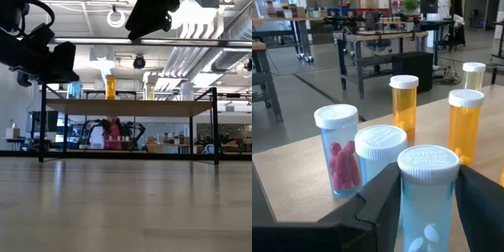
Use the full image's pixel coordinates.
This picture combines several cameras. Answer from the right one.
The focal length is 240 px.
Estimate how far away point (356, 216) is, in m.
0.061
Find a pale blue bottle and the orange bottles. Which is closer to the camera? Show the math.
Pale blue bottle: pixel (429, 193), depth: about 9.5 cm
Orange bottles: pixel (465, 126), depth: about 18.9 cm
Compare the depths: 9.5 < 18.9
Closer to the camera: pale blue bottle
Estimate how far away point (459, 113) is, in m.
0.184
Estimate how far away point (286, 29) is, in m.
5.107
